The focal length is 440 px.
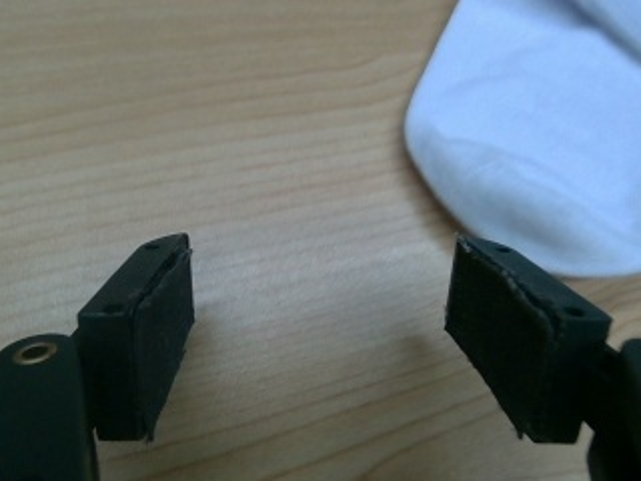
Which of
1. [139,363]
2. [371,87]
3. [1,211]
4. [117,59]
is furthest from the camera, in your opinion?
[371,87]

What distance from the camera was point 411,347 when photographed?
14.5 cm

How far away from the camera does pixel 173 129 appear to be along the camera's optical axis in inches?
6.04

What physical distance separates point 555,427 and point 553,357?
0.014m

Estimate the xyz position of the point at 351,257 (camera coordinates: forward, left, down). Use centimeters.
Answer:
(15.2, -1.0, 0.6)

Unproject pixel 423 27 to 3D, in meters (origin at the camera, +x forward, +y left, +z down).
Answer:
(0.197, -0.045, -0.095)

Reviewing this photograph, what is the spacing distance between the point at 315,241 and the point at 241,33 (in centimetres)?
9.2

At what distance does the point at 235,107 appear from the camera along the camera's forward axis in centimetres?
16.2

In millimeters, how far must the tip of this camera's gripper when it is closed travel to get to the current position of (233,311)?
38

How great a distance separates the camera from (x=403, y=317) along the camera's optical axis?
148 mm

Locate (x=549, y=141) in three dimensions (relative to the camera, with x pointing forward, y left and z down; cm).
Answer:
(17.4, -8.7, -3.8)

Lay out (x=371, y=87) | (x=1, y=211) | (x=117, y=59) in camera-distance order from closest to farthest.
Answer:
(x=1, y=211), (x=117, y=59), (x=371, y=87)

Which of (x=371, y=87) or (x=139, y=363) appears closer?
(x=139, y=363)

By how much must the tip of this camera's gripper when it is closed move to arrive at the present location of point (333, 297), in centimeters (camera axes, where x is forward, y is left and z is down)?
(3.1, -0.5, 1.1)

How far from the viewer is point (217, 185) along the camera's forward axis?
0.491 ft

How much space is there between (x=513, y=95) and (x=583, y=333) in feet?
0.448

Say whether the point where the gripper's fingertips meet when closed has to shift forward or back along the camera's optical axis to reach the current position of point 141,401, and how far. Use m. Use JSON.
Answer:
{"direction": "back", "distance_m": 0.045}

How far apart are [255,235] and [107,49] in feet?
0.308

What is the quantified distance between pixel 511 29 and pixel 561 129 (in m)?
0.054

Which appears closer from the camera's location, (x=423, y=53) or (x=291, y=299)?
(x=291, y=299)

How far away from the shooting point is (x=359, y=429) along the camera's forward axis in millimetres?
132

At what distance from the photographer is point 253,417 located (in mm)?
127

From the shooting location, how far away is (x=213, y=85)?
0.163 meters

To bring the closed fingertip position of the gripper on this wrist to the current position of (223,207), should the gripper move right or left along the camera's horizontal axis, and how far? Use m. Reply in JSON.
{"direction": "left", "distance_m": 0.033}

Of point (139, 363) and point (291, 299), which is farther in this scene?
point (291, 299)

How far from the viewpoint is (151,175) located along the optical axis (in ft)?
0.476

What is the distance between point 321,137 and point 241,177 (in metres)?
0.035
